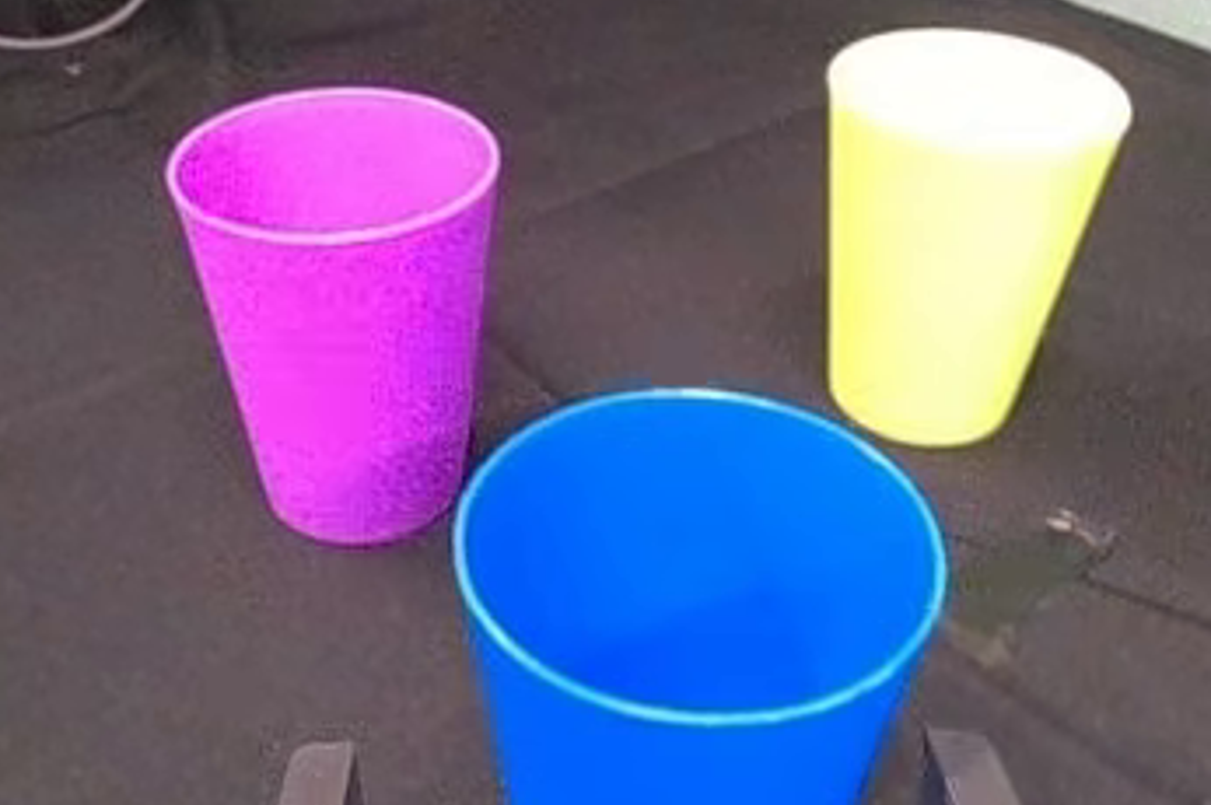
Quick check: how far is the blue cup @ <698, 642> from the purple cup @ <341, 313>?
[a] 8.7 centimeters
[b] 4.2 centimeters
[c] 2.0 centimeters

a

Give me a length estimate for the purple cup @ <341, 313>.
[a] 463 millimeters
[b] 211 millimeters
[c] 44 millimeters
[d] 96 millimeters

d

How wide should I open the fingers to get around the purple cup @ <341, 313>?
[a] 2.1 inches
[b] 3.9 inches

a

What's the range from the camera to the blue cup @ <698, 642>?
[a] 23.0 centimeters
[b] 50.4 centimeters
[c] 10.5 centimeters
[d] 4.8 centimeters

a

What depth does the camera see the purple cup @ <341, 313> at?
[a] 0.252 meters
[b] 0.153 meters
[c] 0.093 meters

a

